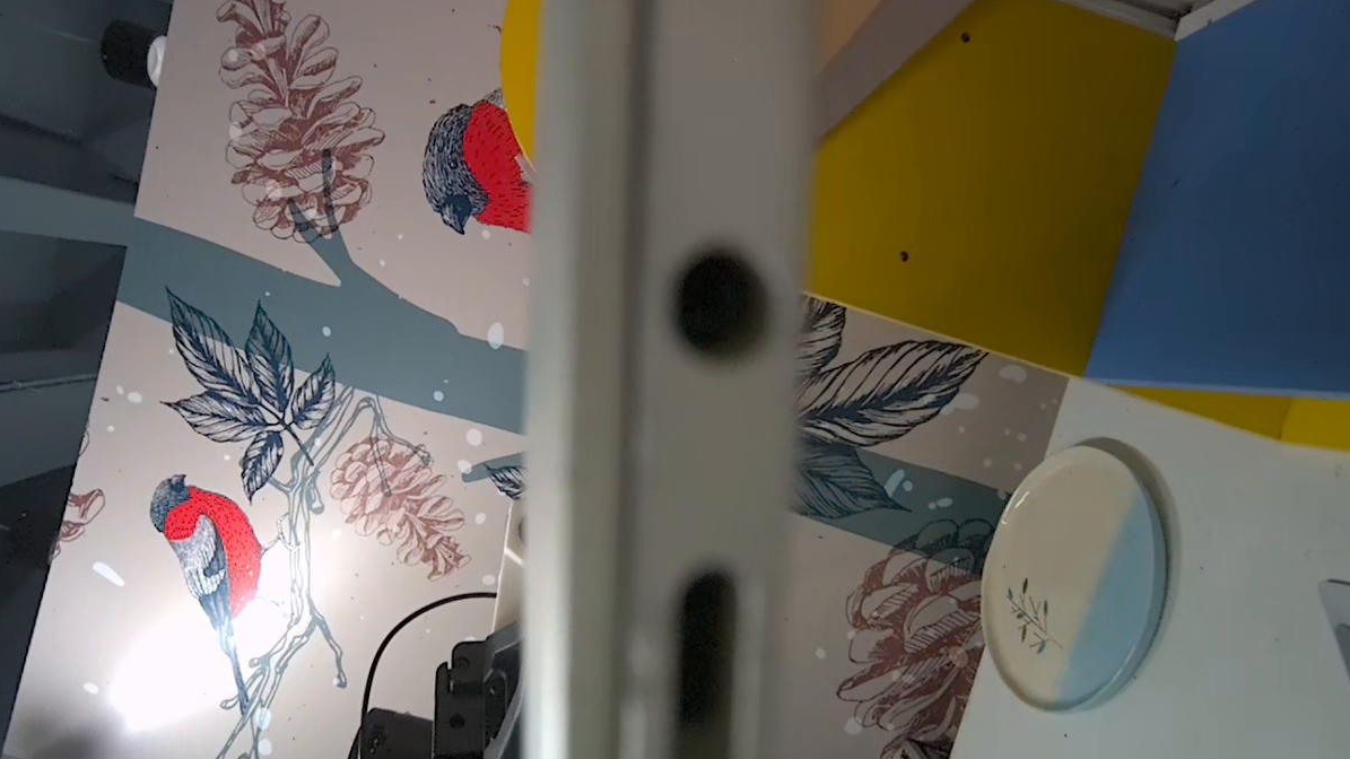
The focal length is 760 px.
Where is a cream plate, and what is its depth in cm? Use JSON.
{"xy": [1072, 582], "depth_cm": 63.0}
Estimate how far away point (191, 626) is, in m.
0.808
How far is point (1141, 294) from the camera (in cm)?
44.1
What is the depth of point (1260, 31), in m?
0.402
